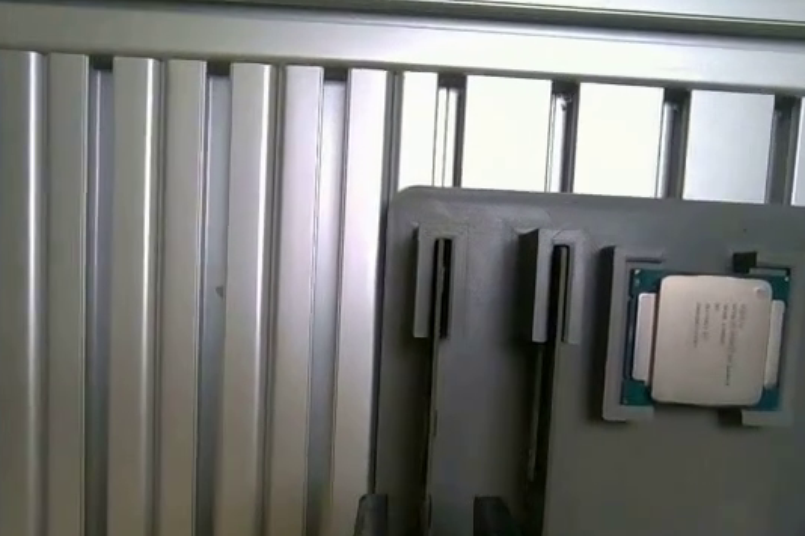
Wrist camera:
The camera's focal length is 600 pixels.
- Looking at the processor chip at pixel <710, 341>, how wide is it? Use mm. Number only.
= 38
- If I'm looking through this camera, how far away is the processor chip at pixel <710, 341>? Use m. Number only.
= 0.192
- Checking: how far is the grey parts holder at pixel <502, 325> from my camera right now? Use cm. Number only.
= 20.4
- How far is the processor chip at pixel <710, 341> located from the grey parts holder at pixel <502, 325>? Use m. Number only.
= 0.067
